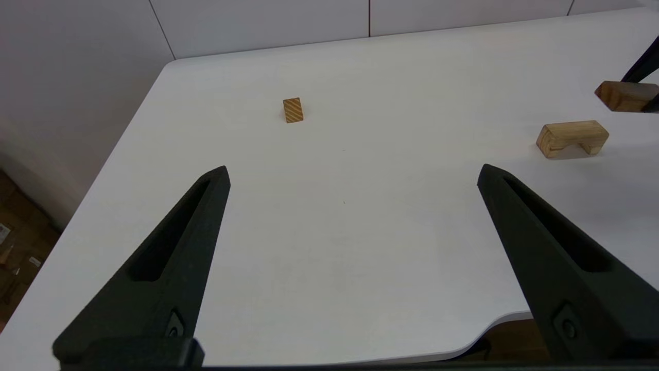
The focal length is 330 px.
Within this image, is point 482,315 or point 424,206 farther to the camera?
point 424,206

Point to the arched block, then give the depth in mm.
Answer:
(572, 137), 373 mm

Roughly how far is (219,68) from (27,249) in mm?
921

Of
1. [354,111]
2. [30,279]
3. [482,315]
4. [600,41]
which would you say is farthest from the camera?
[30,279]

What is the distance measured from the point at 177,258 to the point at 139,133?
50.4 centimetres

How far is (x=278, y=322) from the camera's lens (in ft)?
0.933

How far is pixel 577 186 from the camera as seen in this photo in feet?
1.185

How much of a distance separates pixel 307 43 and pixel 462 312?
57.3cm

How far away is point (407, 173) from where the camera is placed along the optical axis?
0.396 m

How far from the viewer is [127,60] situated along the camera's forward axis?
2.183ft

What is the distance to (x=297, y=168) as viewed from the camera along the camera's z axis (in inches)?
16.39

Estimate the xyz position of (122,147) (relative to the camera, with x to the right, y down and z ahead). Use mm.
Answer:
(-305, -61, 474)

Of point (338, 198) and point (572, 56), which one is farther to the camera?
point (572, 56)

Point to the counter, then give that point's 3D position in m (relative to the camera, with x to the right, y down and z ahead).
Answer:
(334, 216), at (0.000, 0.029, 0.359)

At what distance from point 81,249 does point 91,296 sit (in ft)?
0.217

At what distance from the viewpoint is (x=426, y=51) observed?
605 mm

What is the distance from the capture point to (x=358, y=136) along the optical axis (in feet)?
1.481

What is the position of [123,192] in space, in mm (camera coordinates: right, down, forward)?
(-261, 3, 409)

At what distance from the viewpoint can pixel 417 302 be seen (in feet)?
0.943
